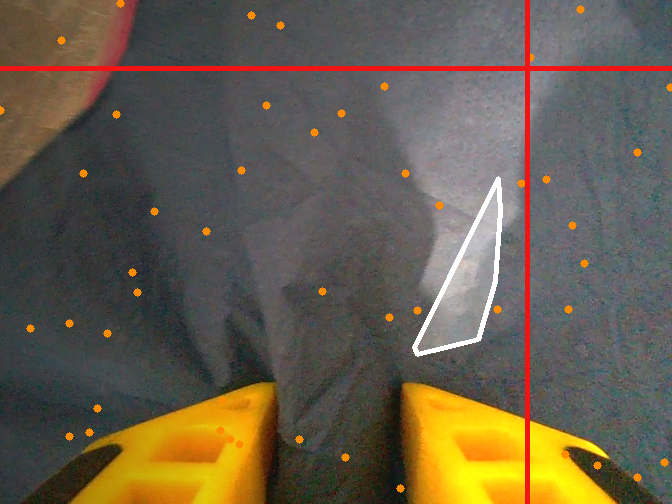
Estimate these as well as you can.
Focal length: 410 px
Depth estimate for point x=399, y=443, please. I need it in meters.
0.095 metres
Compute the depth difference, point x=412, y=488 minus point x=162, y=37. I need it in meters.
-0.088 metres
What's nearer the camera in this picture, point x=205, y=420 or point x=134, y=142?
Point x=205, y=420
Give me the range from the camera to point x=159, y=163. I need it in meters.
0.146 metres
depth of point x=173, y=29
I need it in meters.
0.160 metres
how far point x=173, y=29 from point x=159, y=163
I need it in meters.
0.058 metres
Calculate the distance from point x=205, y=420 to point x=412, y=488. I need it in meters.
0.039 metres
